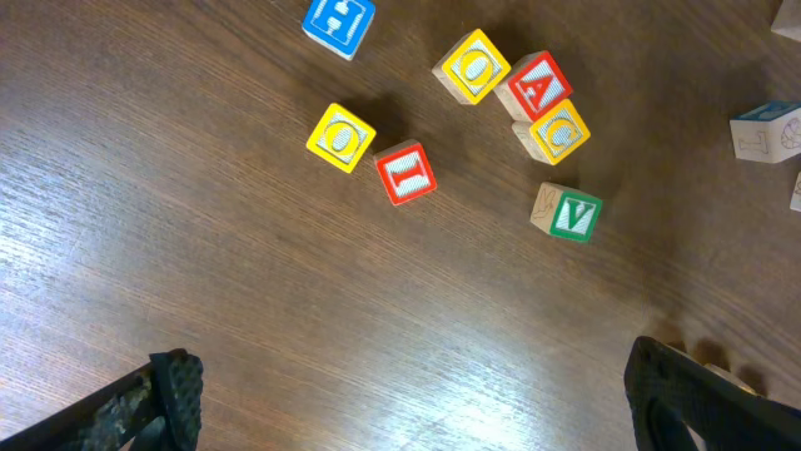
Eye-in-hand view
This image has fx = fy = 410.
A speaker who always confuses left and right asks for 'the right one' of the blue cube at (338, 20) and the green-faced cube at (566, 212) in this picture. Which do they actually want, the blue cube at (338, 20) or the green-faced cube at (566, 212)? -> the blue cube
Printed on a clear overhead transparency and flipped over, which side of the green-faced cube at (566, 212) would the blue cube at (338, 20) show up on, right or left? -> right
